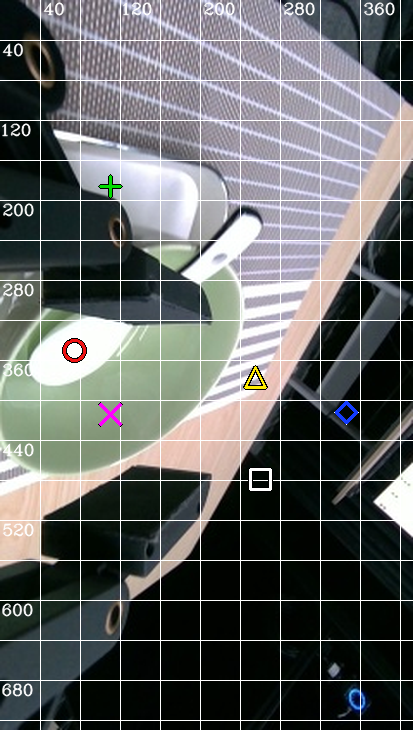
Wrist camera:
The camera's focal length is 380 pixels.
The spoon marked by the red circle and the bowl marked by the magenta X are 1.7 inches apart.
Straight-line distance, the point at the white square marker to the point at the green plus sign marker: 65.4 inches.
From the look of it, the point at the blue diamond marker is 87.2 inches from the camera.
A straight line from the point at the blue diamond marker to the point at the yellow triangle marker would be 77.5 inches long.
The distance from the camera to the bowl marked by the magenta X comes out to 8.3 inches.
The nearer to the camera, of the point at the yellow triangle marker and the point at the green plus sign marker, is the point at the green plus sign marker.
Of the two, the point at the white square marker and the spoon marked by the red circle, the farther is the point at the white square marker.
